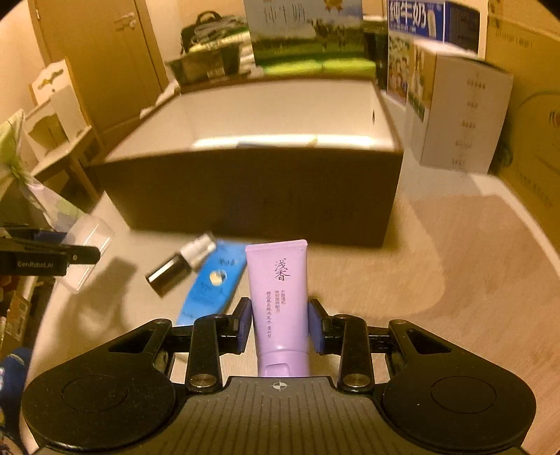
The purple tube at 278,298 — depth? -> Around 13.9 centimeters.
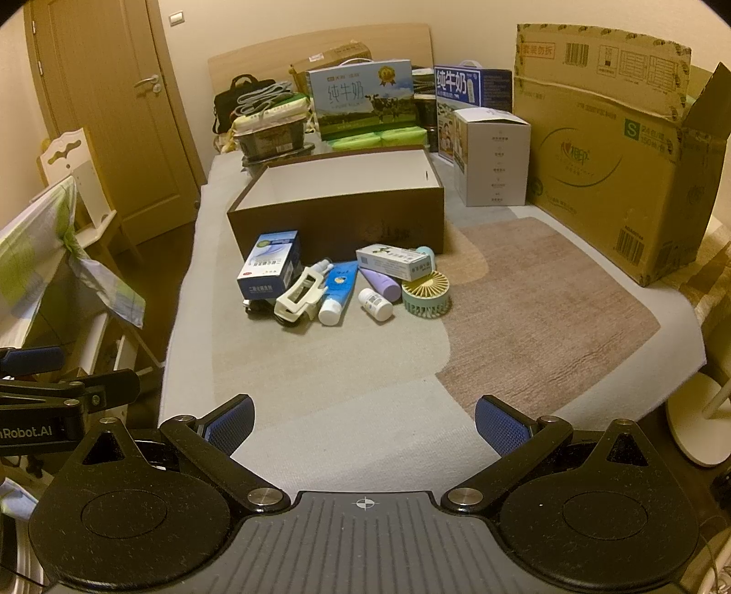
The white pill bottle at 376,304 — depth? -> Around 43.8 centimeters.
